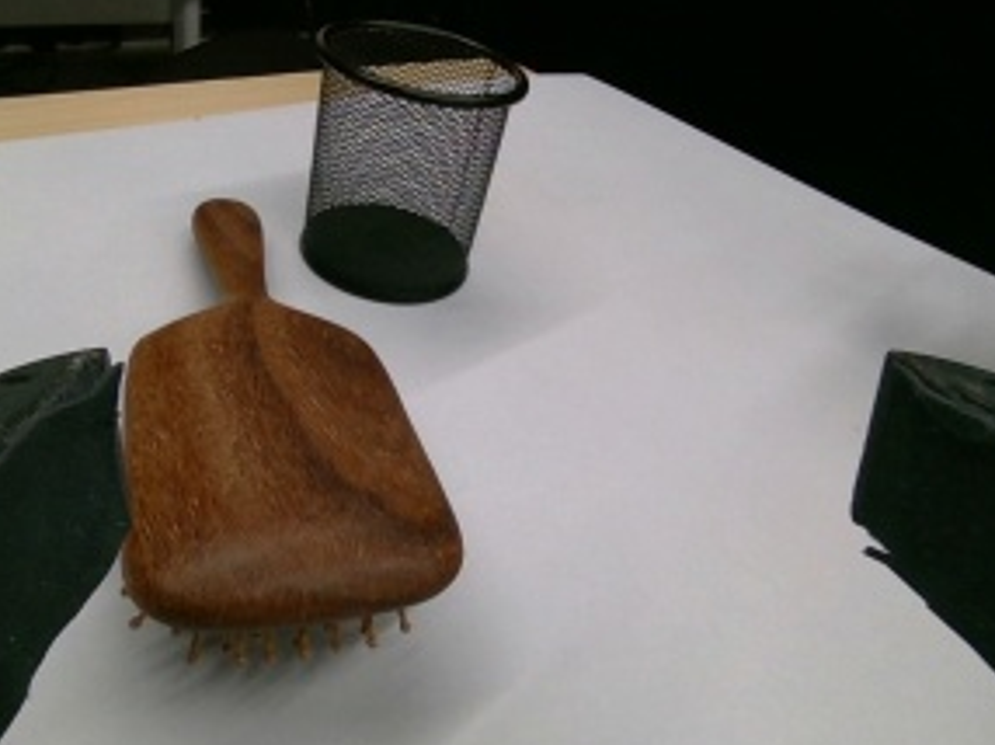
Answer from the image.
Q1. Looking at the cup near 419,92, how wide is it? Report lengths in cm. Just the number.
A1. 7.8

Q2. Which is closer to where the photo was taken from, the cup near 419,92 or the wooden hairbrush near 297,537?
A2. wooden hairbrush

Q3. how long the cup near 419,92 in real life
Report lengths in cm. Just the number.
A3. 12.7

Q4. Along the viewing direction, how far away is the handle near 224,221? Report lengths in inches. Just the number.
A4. 12.7

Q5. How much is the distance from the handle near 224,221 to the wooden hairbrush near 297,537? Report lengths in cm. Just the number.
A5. 19.1

